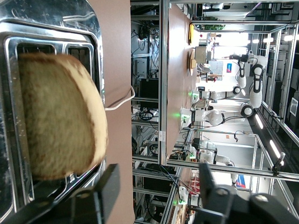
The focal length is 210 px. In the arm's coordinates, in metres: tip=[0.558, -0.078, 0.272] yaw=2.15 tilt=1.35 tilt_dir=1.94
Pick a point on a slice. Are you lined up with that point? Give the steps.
Slice: pixel (59, 117)
Spot straight below the gripper: (57, 157)
Offset right in the picture: about -0.012 m
Offset up in the picture: about 0.046 m
Picture right, in the arm's axes = (cos(yaw), sin(yaw)) = (cos(2.15), sin(2.15)) = (-0.547, 0.837)
Picture up, in the arm's axes = (-sin(yaw), cos(yaw)) = (-0.837, -0.547)
Move = offset right * picture right + offset up * picture up = -0.012 * (-0.547, 0.837) + 0.046 * (-0.837, -0.547) = (-0.032, -0.035) m
New position = tip + move = (0.558, -0.078) + (-0.032, -0.035) = (0.526, -0.113) m
Distance to move = sqrt((-0.032)^2 + (-0.035)^2) = 0.047 m
Lined up (within 0.02 m)? 0.047 >= 0.02, so no
